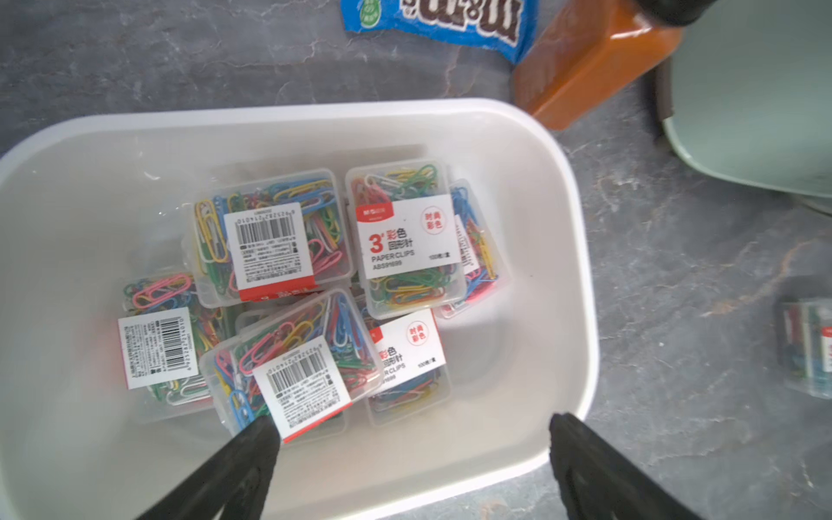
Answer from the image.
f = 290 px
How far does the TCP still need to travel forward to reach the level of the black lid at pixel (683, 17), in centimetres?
I'd say 8.8 cm.

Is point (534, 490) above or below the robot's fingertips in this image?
Point (534, 490) appears below the robot's fingertips in the image.

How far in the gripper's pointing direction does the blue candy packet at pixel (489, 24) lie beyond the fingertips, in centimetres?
About 17.3 cm along the axis.

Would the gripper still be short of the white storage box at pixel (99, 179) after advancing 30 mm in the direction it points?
Yes.

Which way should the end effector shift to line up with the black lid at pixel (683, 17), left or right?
For the black lid at pixel (683, 17), it's right.

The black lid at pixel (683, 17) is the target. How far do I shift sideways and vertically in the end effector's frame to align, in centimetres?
In the gripper's own frame, pointing the fingers straight at the black lid at pixel (683, 17) calls for a shift of 11.2 cm to the right and 11.9 cm up.

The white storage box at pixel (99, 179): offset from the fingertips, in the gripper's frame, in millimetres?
In the end effector's own frame, reaching the white storage box at pixel (99, 179) takes a move of 131 mm to the left, 63 mm up and 61 mm forward.

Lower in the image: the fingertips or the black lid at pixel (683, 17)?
The fingertips are lower in the image.

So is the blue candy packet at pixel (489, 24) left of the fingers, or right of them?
Right, no doubt.

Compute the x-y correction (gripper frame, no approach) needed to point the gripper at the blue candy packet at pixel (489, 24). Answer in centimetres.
It's 5.0 cm to the right and 13.3 cm up.

